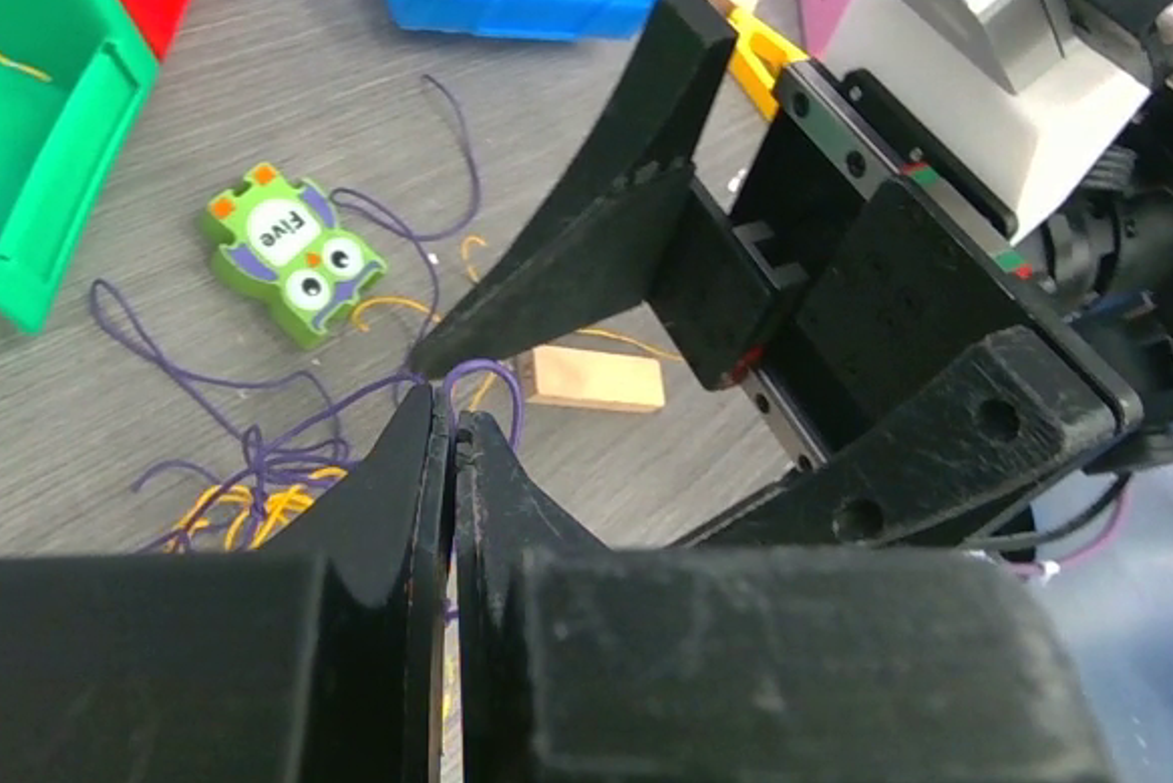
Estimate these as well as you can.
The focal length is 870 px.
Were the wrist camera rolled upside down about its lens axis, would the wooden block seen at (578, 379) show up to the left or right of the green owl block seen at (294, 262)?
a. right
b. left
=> b
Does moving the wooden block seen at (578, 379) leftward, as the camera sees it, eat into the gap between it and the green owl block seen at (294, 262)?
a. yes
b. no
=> a
